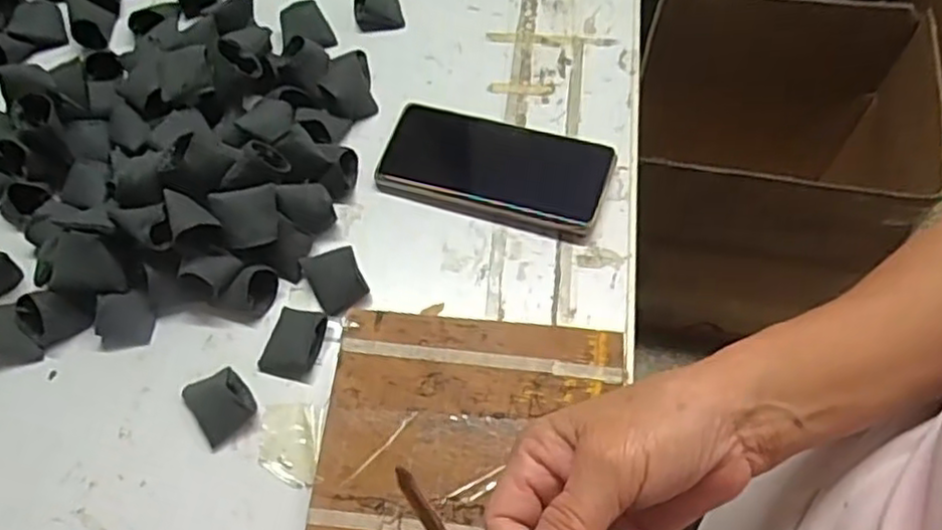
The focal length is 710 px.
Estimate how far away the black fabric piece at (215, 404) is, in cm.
44.8
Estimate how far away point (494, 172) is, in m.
0.506
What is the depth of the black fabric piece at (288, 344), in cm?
45.9
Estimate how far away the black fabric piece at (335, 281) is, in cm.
47.6
